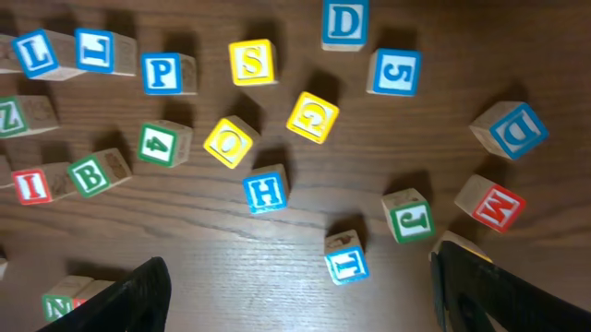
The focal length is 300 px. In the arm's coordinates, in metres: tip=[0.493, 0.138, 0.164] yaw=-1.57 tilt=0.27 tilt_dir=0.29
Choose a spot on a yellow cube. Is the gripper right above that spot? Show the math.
Yellow cube: pixel (315, 113)
Going straight down, the gripper lands at: (309, 172)
Error right in the picture ≈ 0.004 m
Error up in the picture ≈ 0.051 m
Picture right, in the arm's axes = (cos(yaw), sin(yaw)) = (cos(-1.57), sin(-1.57)) = (0.001, -1.000)
Picture up, in the arm's axes = (-sin(yaw), cos(yaw)) = (1.000, 0.001)
Move = error right × picture right + error up × picture up = 0.004 × (0.001, -1.000) + 0.051 × (1.000, 0.001) = (0.051, -0.004) m
Goal = tip + move = (0.493, 0.138) + (0.051, -0.004) = (0.544, 0.134) m
Distance to move = √(0.051² + (-0.004)²) = 0.051 m
Lined up (within 0.02 m)? 0.051 ≥ 0.02, so no
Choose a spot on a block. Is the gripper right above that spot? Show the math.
Block: pixel (510, 130)
Going straight down, the gripper lands at: (309, 172)
Error right in the picture ≈ 0.142 m
Error up in the picture ≈ 0.040 m
Picture right, in the arm's axes = (cos(yaw), sin(yaw)) = (cos(-1.57), sin(-1.57)) = (0.001, -1.000)
Picture up, in the arm's axes = (-sin(yaw), cos(yaw)) = (1.000, 0.001)
Move = error right × picture right + error up × picture up = 0.142 × (0.001, -1.000) + 0.040 × (1.000, 0.001) = (0.040, -0.142) m
Goal = tip + move = (0.493, 0.138) + (0.040, -0.142) = (0.533, -0.004) m
Distance to move = √(0.040² + (-0.142)²) = 0.148 m
Lined up (within 0.02 m)? 0.148 ≥ 0.02, so no
